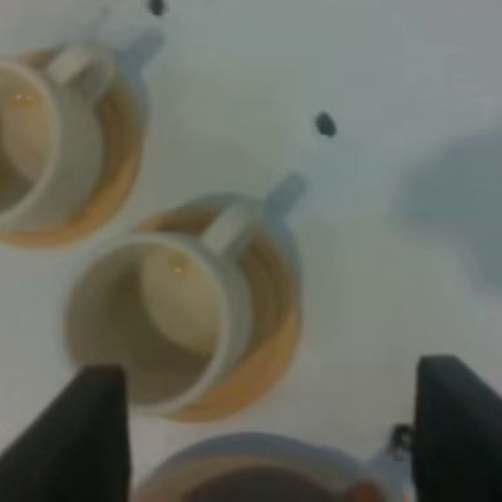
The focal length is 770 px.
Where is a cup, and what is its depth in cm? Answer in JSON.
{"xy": [8, 138], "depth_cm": 28.3}
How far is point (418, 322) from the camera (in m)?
0.25
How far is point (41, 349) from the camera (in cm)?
28.1
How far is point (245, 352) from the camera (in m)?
0.26
